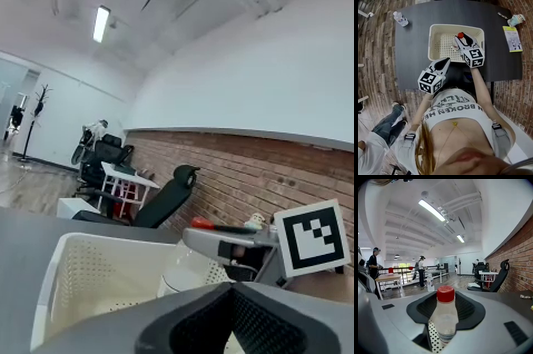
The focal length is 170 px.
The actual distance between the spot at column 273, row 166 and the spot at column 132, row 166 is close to 9.2 ft.
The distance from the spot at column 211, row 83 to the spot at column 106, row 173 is 4.5 ft.
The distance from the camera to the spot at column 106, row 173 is 6.0 ft.
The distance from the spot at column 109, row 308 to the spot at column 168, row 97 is 8.1 ft.
